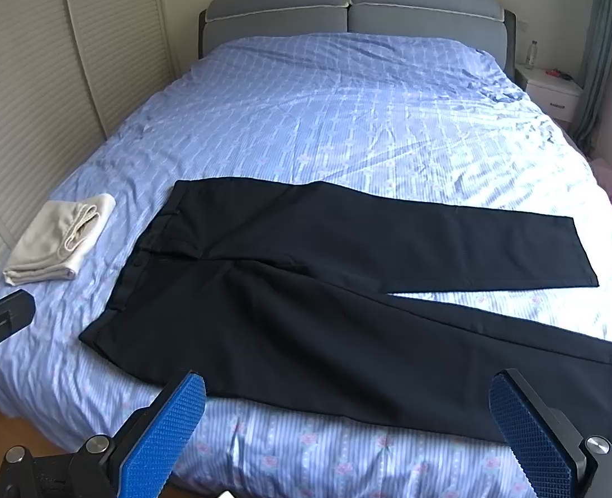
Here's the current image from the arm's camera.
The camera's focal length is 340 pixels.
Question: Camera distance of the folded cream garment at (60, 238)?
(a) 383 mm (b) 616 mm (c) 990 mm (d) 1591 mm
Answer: b

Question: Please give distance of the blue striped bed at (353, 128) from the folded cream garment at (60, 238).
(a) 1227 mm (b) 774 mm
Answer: b

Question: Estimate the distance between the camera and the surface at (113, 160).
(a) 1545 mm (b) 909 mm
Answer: b

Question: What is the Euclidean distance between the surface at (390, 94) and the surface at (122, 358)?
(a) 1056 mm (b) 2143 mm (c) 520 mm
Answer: a

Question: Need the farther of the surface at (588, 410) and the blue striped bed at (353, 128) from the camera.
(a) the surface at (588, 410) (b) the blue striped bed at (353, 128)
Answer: b

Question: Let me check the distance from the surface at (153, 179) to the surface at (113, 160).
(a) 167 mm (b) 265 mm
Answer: b

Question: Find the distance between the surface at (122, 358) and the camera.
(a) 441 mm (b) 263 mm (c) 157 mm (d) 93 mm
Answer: a

